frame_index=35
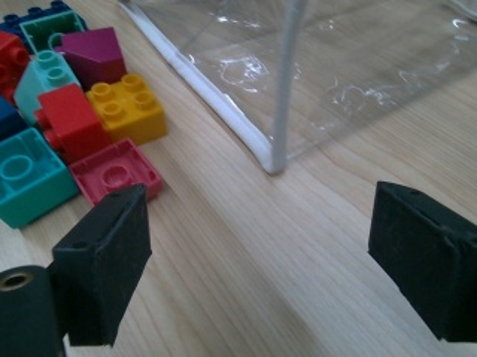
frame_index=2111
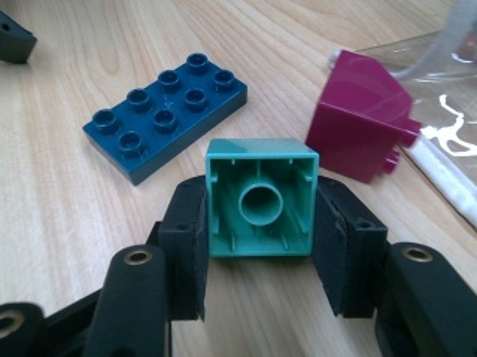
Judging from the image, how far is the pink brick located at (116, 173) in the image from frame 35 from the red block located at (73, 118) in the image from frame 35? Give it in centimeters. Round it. 3 centimeters
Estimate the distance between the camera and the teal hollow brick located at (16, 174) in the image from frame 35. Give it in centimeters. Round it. 14 centimeters
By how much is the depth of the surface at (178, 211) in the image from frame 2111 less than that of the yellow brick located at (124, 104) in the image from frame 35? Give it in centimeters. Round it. 9 centimeters
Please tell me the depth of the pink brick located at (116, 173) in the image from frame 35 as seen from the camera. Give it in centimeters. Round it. 15 centimeters
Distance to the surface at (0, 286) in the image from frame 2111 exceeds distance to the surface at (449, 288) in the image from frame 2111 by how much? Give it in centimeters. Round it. 5 centimeters
